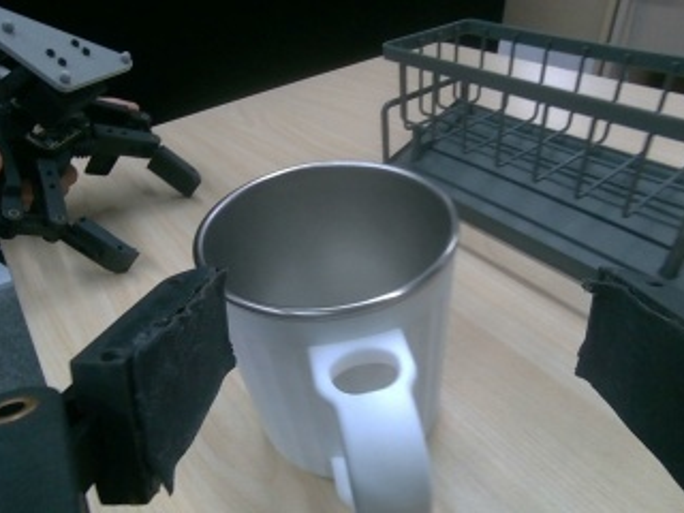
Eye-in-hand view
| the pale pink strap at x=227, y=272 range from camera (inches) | not in view |
